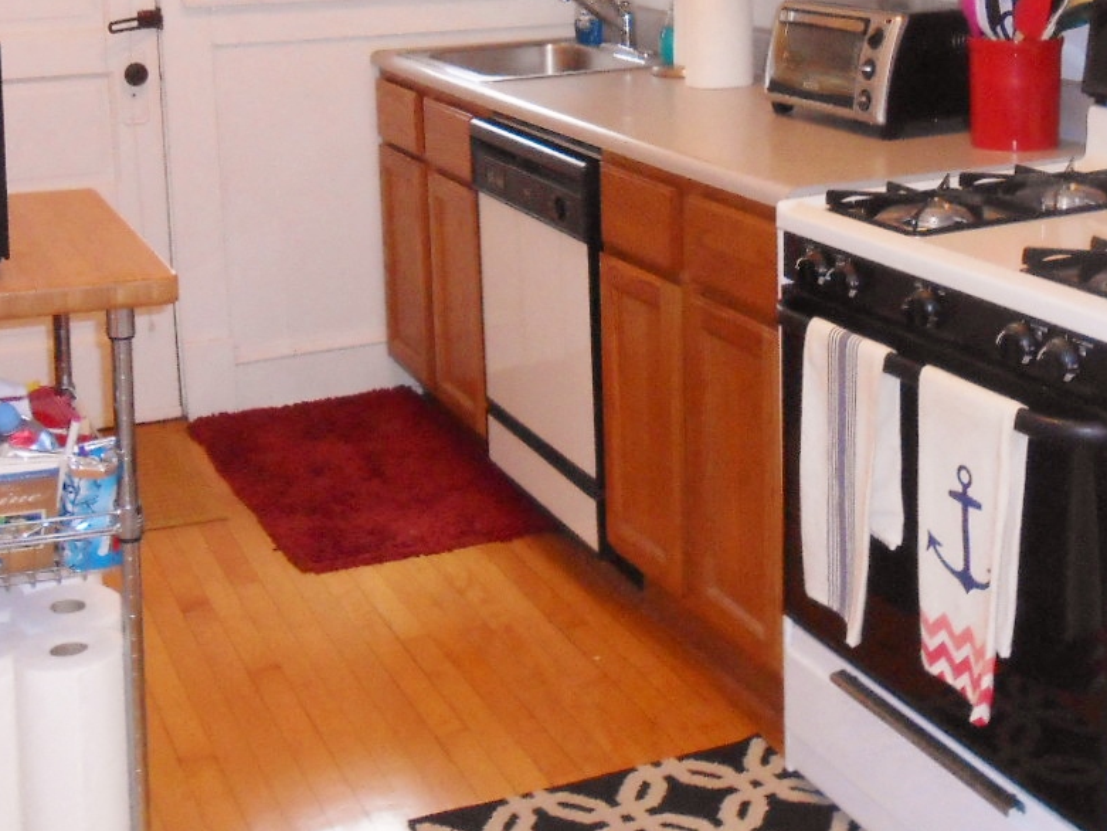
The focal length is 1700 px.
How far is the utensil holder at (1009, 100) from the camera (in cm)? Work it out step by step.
Endpoints: (1020, 40), (1020, 152)
Physical span ~ 18.8 cm
Span in pixels = 152 - 40 = 112 px
Distance = focal length * physical span / span in pixels = 1700 * 18.8 / 112 = 285.4 cm
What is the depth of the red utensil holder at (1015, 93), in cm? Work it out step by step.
Endpoints: (1015, 41), (1015, 151)
Physical span ~ 18.5 cm
Span in pixels = 151 - 41 = 110 px
Distance = focal length * physical span / span in pixels = 1700 * 18.5 / 110 = 285.9 cm
